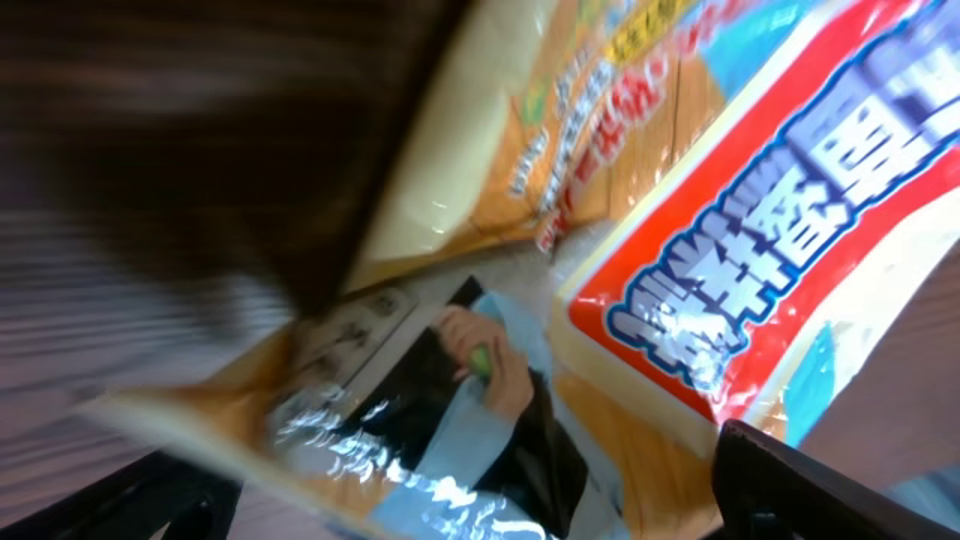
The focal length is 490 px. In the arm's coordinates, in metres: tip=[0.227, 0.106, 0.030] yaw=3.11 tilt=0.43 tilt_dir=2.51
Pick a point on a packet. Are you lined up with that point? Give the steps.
Packet: pixel (581, 87)
Where the gripper would land: (424, 321)
Offset right in the picture: about 0.030 m
Offset up in the picture: about 0.058 m
Picture right, in the arm's axes = (cos(yaw), sin(yaw)) = (cos(3.11), sin(3.11)) = (-1.000, 0.032)
Picture up, in the arm's axes = (-sin(yaw), cos(yaw)) = (-0.032, -1.000)
Move = offset right * picture right + offset up * picture up = 0.030 * (-1.000, 0.032) + 0.058 * (-0.032, -1.000) = (-0.032, -0.057) m
Target = tip + move = (0.227, 0.106) + (-0.032, -0.057) = (0.195, 0.049) m
Distance to move = sqrt((-0.032)^2 + (-0.057)^2) = 0.065 m
Lined up (within 0.02 m)? 0.065 >= 0.02, so no
